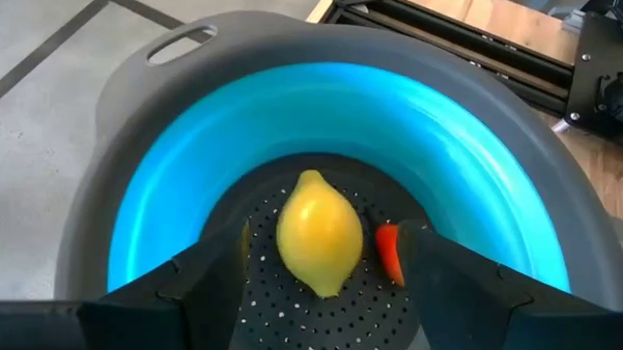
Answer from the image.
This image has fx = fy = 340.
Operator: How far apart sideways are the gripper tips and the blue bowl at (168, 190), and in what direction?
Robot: Left by 68 mm.
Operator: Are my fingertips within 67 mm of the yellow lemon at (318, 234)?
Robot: Yes.
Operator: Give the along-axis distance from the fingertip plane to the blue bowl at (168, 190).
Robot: Around 47 mm.
